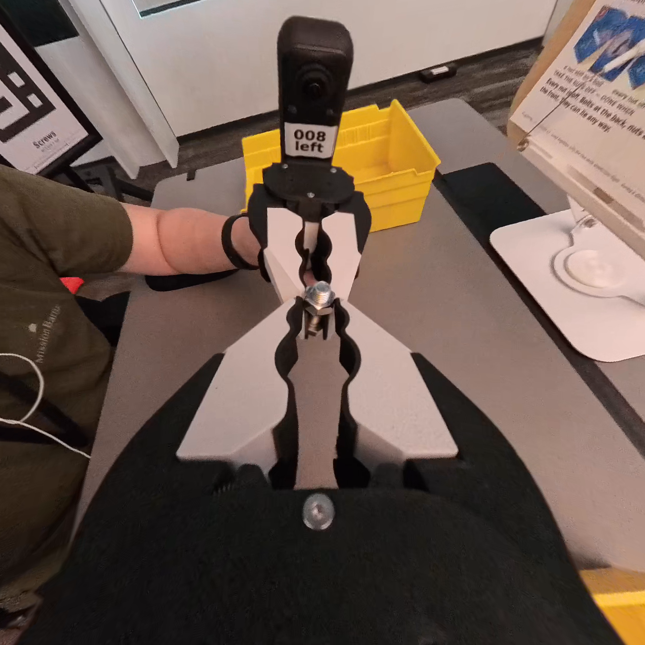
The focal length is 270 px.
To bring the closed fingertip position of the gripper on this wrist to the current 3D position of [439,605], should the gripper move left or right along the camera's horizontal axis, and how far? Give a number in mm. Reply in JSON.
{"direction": "right", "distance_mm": 19}

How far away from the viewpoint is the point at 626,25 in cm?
22.2

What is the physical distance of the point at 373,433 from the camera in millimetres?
68

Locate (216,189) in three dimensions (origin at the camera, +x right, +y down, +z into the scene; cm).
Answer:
(-23.7, -29.7, 60.6)

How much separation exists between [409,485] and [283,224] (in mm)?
172

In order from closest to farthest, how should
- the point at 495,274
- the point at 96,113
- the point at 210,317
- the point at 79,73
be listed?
the point at 495,274 < the point at 210,317 < the point at 79,73 < the point at 96,113

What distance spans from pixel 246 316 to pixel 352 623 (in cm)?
39.1

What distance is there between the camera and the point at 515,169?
1.580ft

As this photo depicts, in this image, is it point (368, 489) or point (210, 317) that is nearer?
point (368, 489)

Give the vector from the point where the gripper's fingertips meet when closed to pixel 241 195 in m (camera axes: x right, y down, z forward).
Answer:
(-0.172, -0.258, 0.424)

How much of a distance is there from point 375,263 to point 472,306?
150 mm

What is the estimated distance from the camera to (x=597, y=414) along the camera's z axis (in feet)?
0.89

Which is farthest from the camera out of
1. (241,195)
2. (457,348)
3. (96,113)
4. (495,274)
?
(96,113)

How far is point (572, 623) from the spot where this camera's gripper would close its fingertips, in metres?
0.13

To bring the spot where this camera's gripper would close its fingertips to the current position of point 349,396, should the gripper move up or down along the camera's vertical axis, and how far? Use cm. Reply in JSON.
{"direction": "down", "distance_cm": 3.4}

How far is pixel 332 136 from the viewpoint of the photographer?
0.679ft

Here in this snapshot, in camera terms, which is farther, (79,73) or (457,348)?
(79,73)

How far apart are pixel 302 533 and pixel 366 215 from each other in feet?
0.66

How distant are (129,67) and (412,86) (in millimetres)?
2221

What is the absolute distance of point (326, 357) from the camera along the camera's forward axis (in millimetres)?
353

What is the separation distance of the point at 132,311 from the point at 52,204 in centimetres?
18.2

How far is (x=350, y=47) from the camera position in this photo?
0.15 meters

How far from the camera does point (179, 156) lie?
237.3 centimetres

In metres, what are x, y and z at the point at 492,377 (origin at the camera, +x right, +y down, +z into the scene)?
(0.193, 0.062, 0.307)

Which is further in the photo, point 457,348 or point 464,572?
point 457,348

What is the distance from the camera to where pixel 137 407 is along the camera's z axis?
14.13 inches

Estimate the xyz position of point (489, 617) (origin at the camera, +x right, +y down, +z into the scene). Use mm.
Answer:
(24, 42, 39)
